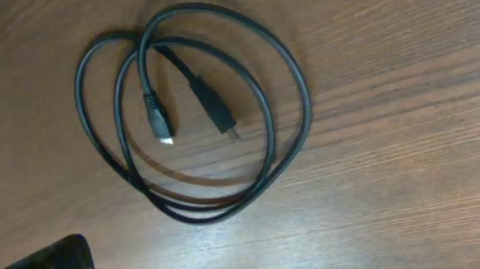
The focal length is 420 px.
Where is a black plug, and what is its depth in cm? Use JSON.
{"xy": [212, 102], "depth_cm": 28.6}
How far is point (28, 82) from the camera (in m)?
0.356
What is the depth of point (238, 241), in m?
0.355
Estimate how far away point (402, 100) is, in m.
0.250
